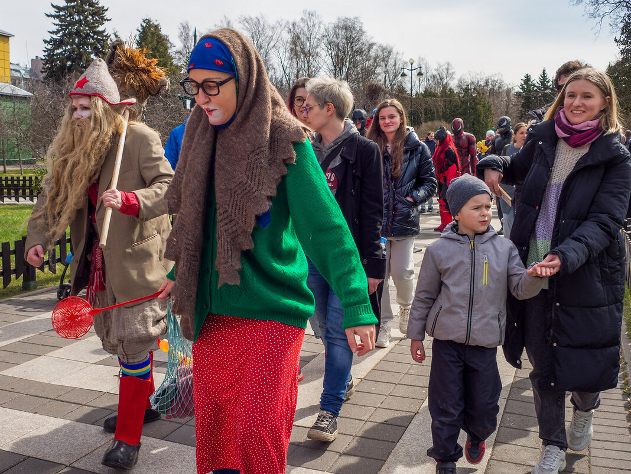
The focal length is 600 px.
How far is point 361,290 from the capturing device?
2059 mm

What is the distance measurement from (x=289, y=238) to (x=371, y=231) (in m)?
1.47

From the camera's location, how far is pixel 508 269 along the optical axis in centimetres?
300

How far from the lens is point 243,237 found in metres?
2.12

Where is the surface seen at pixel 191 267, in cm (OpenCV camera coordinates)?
(-46, 11, 224)

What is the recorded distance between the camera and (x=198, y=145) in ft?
7.45

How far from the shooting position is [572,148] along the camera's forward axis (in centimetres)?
304

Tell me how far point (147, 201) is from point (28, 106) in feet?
109

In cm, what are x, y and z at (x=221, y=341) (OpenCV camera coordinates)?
(-35, 39, 225)

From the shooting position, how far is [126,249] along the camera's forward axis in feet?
10.4

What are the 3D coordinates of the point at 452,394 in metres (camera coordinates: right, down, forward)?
(0.67, 0.77, 2.94)

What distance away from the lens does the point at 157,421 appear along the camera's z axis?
3.75 m

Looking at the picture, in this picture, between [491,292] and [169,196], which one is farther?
[491,292]

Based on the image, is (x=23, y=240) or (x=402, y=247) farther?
(x=23, y=240)

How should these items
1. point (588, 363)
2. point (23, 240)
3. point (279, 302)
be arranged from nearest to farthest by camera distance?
point (279, 302) < point (588, 363) < point (23, 240)

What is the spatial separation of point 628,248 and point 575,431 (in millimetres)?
4405

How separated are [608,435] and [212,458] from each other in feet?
8.05

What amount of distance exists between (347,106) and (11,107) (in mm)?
33661

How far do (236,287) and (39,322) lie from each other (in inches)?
174

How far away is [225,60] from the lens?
2133 millimetres

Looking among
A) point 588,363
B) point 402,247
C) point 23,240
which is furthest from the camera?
point 23,240

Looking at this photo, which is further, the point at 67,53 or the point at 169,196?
the point at 67,53

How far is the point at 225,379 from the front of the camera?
2227mm
